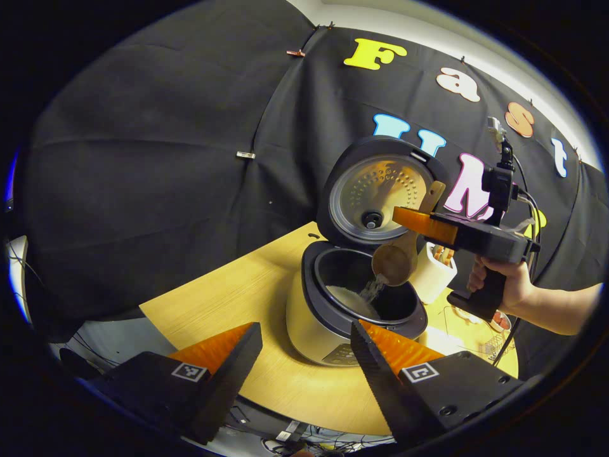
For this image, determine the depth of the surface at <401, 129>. about 72.4 cm
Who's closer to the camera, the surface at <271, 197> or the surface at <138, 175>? the surface at <138, 175>
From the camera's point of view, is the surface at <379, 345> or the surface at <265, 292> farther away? the surface at <265, 292>
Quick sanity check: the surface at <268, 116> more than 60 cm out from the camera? yes
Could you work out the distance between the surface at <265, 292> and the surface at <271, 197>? about 66.8 cm
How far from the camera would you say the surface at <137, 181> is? about 47.4 cm
